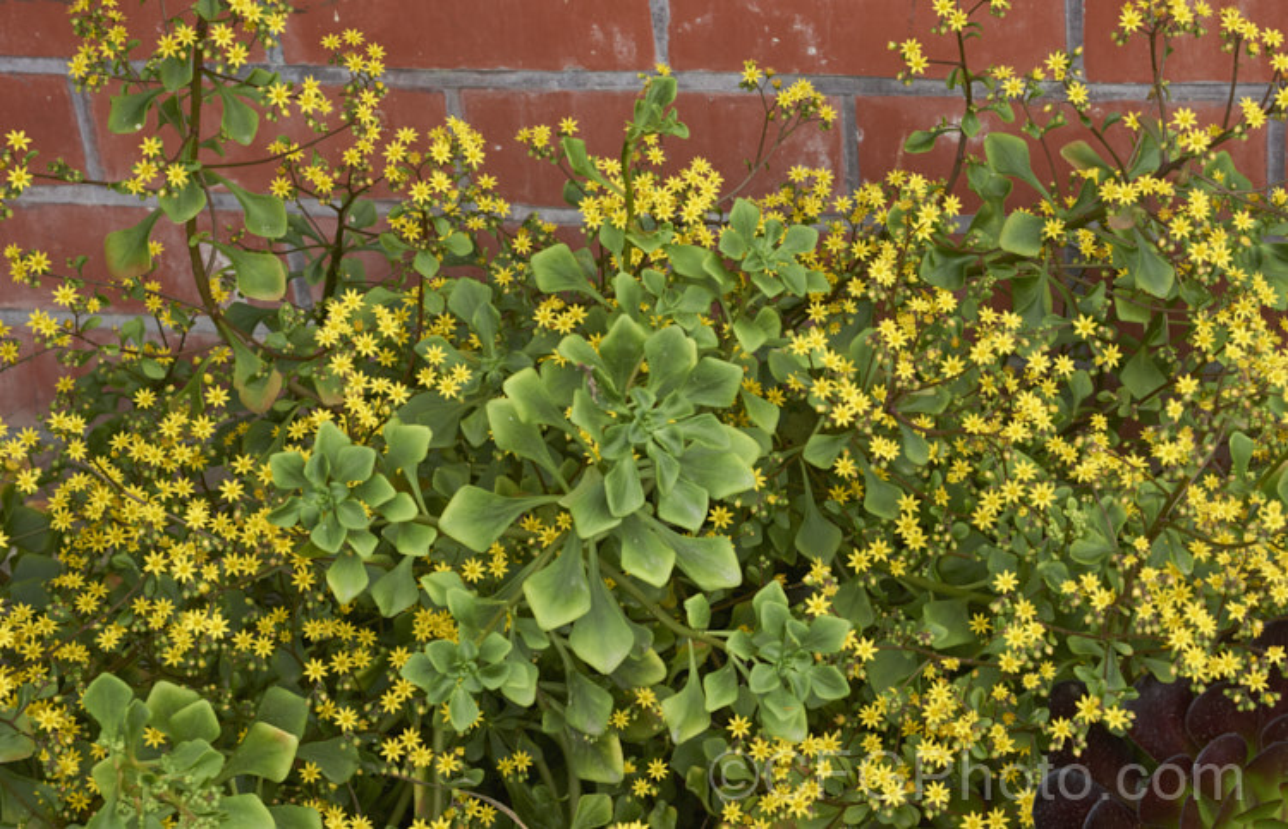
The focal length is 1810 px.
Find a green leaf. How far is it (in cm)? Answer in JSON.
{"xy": [483, 515], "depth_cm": 84.0}
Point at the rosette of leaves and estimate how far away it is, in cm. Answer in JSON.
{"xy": [349, 500], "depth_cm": 82.1}
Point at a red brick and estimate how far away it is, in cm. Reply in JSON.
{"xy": [938, 160], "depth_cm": 113.0}
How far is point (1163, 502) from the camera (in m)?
0.921
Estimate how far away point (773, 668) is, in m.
0.839
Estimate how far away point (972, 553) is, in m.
0.948
